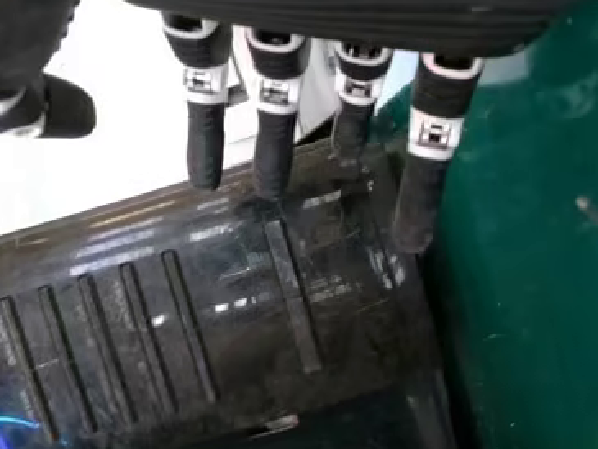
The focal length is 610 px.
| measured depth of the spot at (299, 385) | 21.6 centimeters |
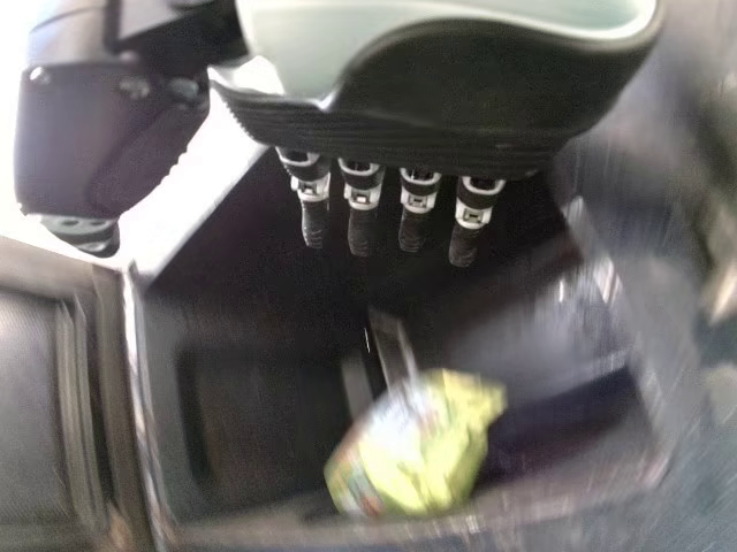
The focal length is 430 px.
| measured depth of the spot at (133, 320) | 30.0 centimeters |
